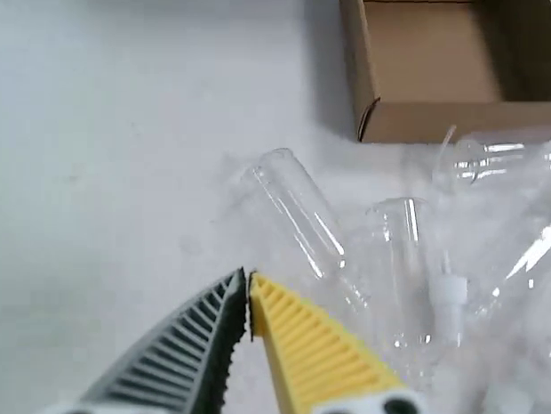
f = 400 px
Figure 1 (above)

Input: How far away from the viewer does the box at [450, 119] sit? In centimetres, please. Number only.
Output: 28.3
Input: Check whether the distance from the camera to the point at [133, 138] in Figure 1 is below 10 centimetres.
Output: no
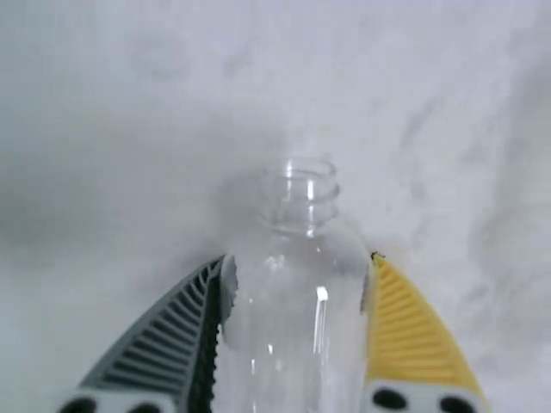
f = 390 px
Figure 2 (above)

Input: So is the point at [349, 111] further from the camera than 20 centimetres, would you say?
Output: no
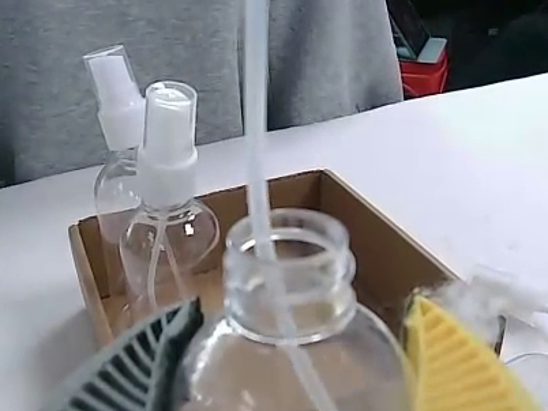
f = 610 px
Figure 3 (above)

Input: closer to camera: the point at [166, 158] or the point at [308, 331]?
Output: point at [308, 331]
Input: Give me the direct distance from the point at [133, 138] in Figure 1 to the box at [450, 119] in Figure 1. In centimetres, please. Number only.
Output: 23.5
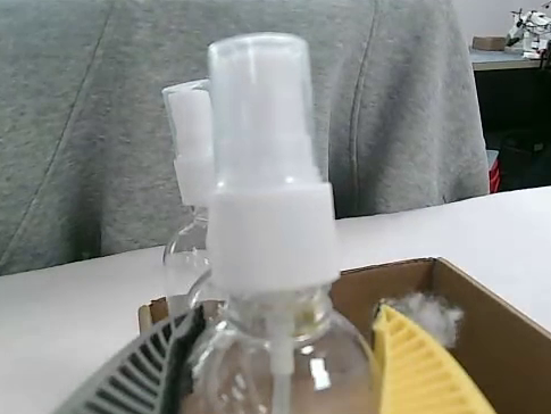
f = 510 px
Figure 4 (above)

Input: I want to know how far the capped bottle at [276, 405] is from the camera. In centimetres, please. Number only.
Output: 9.5
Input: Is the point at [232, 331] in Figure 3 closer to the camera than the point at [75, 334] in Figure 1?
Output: yes
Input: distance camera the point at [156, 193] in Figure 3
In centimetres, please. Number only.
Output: 26.4
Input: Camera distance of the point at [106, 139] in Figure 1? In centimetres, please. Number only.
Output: 31.2
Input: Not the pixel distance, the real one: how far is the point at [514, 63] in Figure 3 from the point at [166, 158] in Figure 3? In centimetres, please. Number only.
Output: 148.1
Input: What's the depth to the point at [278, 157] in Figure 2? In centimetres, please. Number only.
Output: 11.0
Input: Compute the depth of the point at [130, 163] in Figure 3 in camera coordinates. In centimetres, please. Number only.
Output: 28.4
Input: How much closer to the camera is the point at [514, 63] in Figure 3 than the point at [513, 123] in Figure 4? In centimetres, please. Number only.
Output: 46.7
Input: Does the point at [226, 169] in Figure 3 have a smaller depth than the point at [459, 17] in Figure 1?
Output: no
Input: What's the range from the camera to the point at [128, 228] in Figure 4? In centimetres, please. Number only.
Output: 42.2
